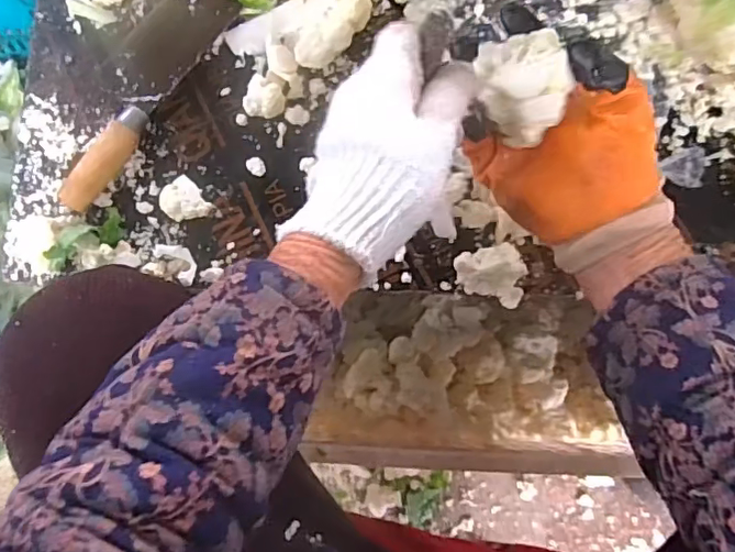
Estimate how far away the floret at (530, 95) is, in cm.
38.4
